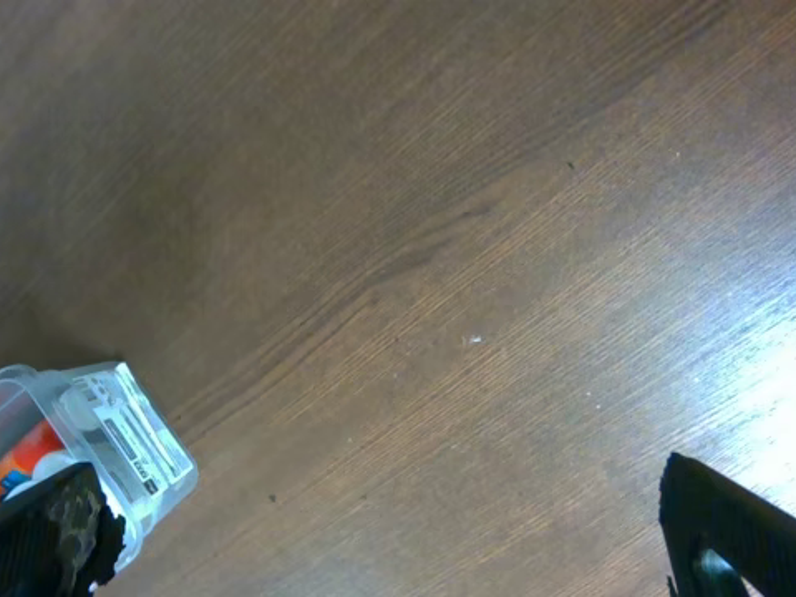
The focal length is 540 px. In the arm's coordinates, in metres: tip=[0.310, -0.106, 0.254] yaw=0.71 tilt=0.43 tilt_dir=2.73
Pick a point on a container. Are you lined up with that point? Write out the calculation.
Container: at (92, 400)
Going straight down, the gripper lands at: (440, 332)
Offset right in the picture ≈ -0.219 m
Offset up in the picture ≈ -0.044 m
Picture right, in the arm's axes = (cos(yaw), sin(yaw)) = (cos(0.71), sin(0.71)) = (0.758, 0.652)
Picture up, in the arm's axes = (-sin(yaw), cos(yaw)) = (-0.652, 0.758)
Move = offset right × picture right + offset up × picture up = -0.219 × (0.758, 0.652) + (-0.044) × (-0.652, 0.758) = (-0.137, -0.176) m
Target = tip + move = (0.310, -0.106) + (-0.137, -0.176) = (0.173, -0.282) m
Distance to move = √((-0.137)² + (-0.176)²) = 0.223 m
Lined up (within 0.02 m)? 0.223 ≥ 0.02, so no
